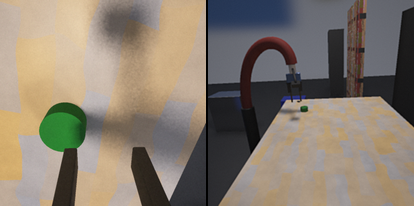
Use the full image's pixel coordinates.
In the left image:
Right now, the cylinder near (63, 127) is 6 cm from the gripper tips.
